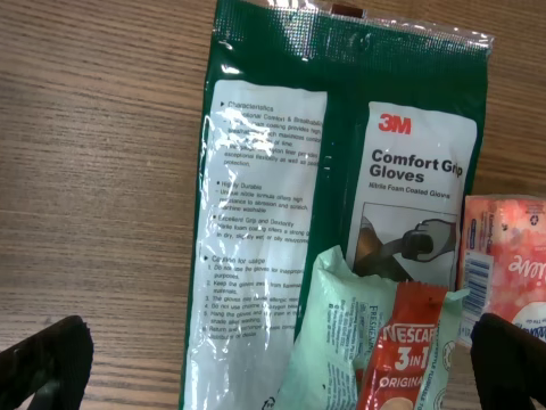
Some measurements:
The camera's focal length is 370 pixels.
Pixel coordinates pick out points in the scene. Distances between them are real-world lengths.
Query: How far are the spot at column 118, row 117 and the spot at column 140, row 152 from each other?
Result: 1.8 cm
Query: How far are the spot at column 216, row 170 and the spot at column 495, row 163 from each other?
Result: 14.5 cm
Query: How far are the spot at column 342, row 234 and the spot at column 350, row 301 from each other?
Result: 4.2 cm
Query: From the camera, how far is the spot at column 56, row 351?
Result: 8.1 cm
